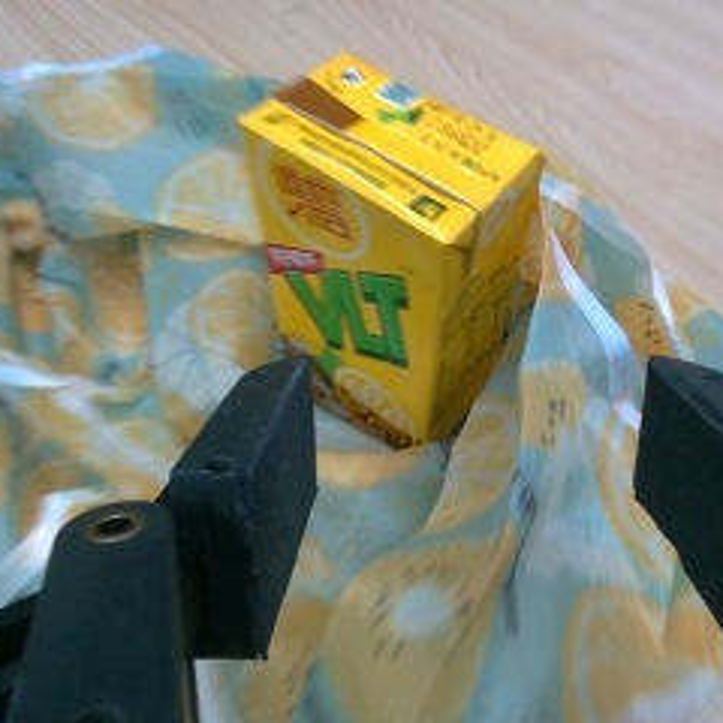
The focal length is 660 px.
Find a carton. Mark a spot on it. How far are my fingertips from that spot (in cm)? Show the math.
Where the fingertips would meet: pixel (475, 399), depth ≈ 11.2 cm
Carton: pixel (396, 185), depth ≈ 14.3 cm
Ahead = object depth - fingertip depth = 14.3 - 11.2 = 3.1 cm
Right of the fingertips ≈ -1.5 cm
Down from the fingertips ≈ -4.5 cm
Total distance = √(ahead² + right² + down²) = √(3.1² + (-1.5)² + (-4.5)²) = 5.7 cm
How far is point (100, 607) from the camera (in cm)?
5.5
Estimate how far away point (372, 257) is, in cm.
15.7
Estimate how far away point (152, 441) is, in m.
0.201
